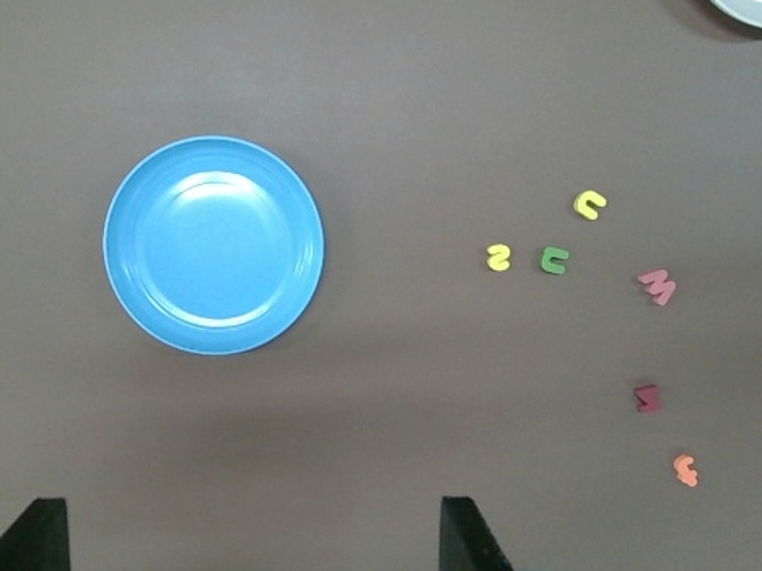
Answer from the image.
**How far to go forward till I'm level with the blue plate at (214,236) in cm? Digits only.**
42.5

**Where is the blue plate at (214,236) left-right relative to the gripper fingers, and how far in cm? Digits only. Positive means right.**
-6.6

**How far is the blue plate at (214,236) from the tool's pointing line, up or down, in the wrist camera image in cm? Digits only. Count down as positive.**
-5.8

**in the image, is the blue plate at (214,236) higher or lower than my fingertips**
higher

